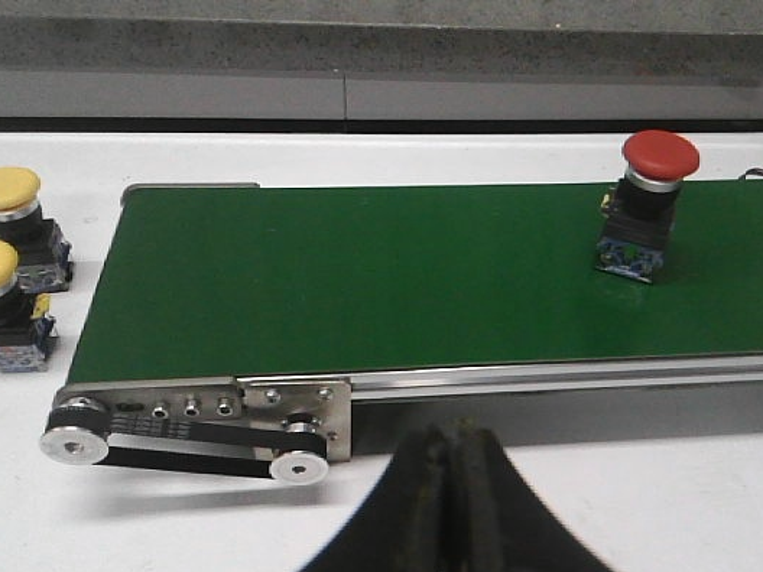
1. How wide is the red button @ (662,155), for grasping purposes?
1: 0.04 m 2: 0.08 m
1
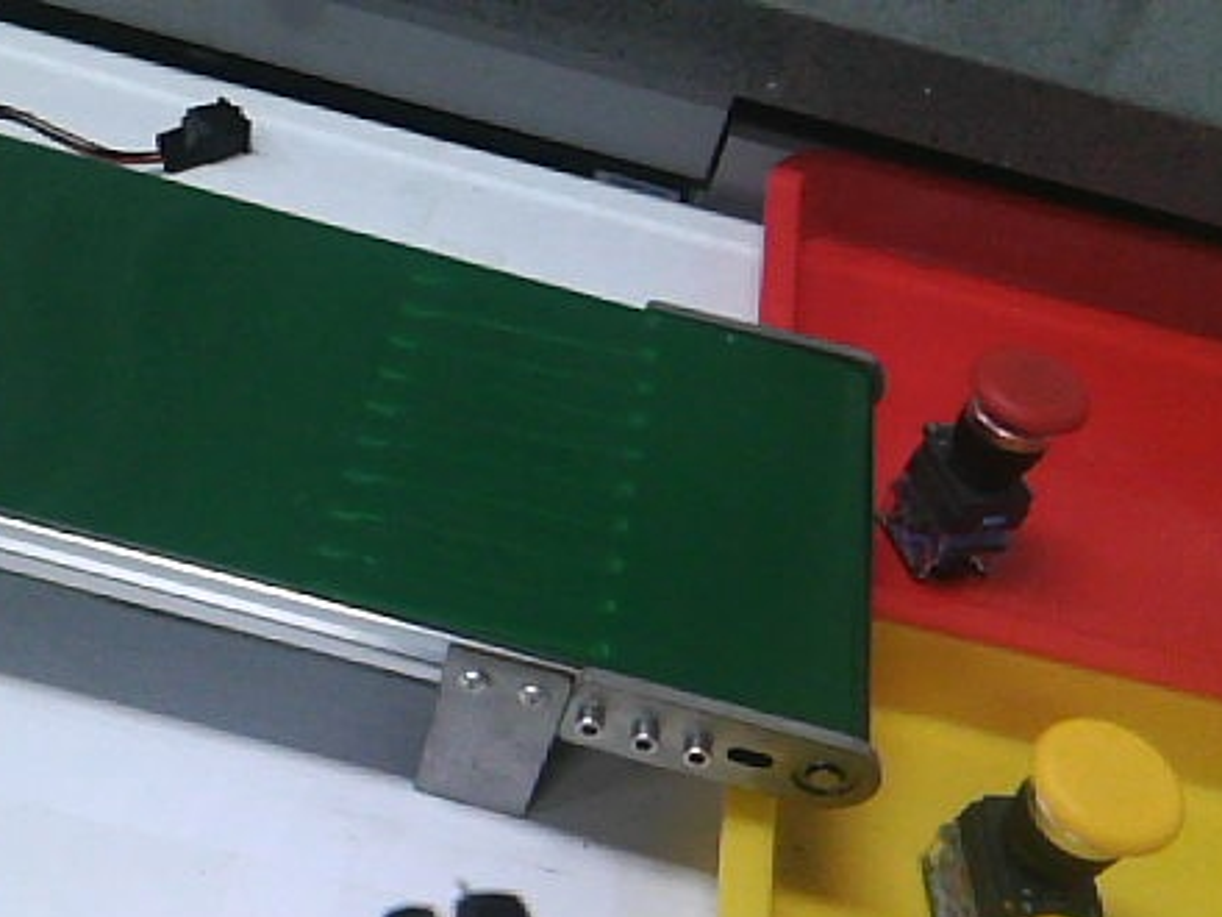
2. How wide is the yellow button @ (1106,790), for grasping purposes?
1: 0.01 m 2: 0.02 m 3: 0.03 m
3
